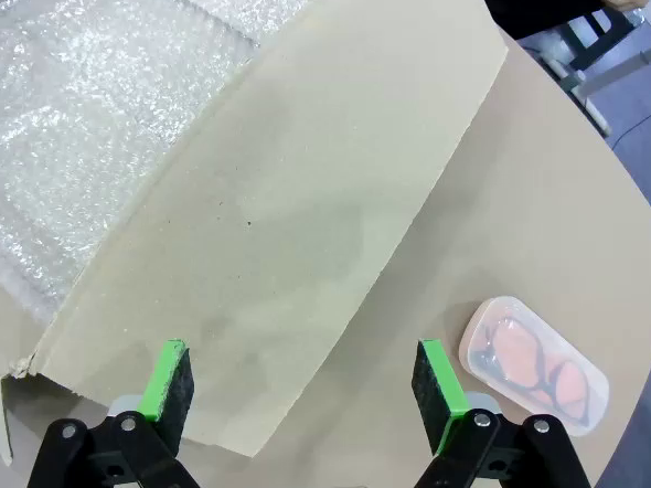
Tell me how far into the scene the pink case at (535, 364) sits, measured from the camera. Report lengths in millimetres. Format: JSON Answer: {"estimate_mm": 281}
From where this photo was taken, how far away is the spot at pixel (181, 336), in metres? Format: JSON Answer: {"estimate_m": 0.158}
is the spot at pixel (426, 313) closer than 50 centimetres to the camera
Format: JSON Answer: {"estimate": true}
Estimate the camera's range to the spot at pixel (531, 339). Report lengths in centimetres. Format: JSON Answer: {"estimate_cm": 28.2}
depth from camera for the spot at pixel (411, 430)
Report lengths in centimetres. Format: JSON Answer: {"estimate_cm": 25.4}
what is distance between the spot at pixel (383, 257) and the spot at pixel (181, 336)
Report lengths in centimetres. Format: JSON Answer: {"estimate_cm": 11.7}
